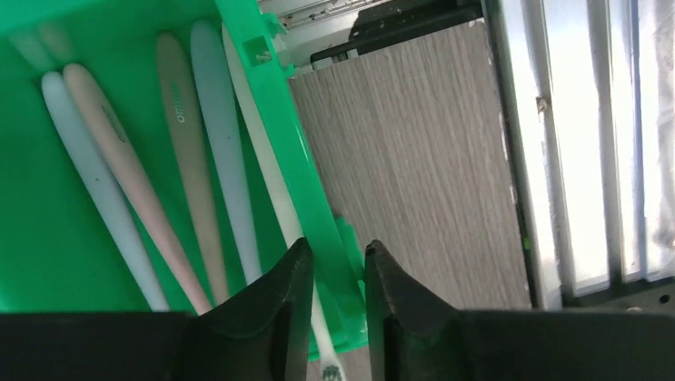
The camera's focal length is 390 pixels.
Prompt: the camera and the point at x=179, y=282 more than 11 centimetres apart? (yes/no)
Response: Yes.

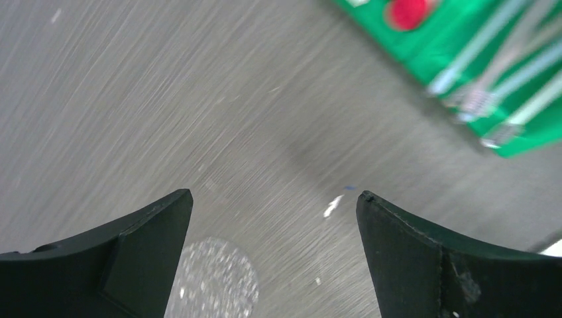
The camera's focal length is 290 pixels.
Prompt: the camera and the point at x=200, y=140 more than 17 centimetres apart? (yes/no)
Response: Yes.

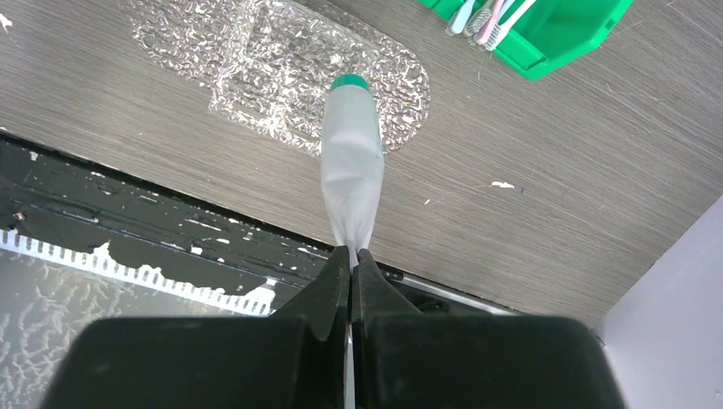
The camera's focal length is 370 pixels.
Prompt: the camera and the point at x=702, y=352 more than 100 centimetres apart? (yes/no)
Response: No.

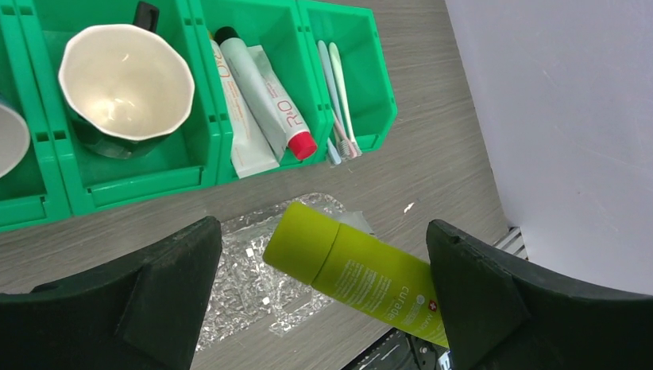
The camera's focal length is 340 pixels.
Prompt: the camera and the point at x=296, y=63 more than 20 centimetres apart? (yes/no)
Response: Yes.

